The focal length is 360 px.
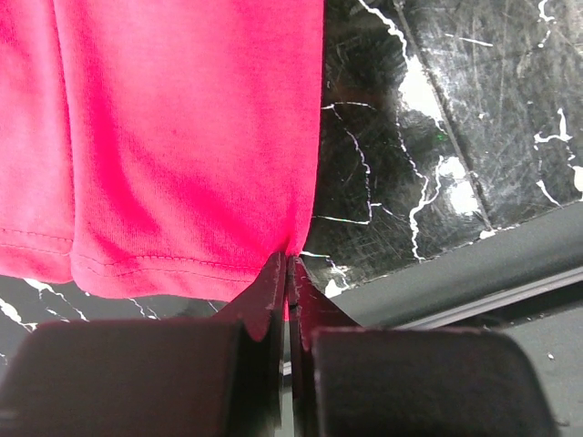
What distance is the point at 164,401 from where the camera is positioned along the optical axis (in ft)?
0.098

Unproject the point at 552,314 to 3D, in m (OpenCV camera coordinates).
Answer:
(0.105, 0.038, 0.143)

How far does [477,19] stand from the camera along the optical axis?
0.107m

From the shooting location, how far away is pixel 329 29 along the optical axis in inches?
4.53

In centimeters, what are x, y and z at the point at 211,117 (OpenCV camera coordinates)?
(-2.9, -3.8, 12.8)

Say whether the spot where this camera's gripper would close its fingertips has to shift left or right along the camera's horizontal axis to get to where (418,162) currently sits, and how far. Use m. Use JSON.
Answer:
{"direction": "right", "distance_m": 0.047}

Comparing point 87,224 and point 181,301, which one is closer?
point 87,224

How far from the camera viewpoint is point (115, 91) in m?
0.129

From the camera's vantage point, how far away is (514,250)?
0.137m

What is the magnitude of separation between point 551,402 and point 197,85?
20.0cm

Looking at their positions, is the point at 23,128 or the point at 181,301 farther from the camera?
the point at 181,301

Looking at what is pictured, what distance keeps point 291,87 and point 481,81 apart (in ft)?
0.204

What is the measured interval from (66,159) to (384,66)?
0.410 feet

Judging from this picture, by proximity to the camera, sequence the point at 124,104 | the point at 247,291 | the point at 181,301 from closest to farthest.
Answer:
1. the point at 247,291
2. the point at 124,104
3. the point at 181,301

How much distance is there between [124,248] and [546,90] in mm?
166

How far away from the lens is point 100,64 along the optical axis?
125mm

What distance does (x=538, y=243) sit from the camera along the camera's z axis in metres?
0.134

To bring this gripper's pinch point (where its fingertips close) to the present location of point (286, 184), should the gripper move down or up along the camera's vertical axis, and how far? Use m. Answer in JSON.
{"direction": "up", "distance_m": 0.034}

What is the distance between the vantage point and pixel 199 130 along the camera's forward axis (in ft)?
0.430

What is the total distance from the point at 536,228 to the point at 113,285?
0.175m

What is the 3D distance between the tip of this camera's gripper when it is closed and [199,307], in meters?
0.054

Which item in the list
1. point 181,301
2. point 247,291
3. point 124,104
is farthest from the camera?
point 181,301

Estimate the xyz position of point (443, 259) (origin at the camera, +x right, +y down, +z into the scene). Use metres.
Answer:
(0.061, 0.015, 0.143)

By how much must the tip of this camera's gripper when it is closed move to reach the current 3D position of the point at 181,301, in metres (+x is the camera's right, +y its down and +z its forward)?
(-0.052, 0.020, 0.023)

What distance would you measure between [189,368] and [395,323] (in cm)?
14.4

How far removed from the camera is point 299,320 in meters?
0.083

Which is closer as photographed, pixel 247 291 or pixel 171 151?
pixel 247 291
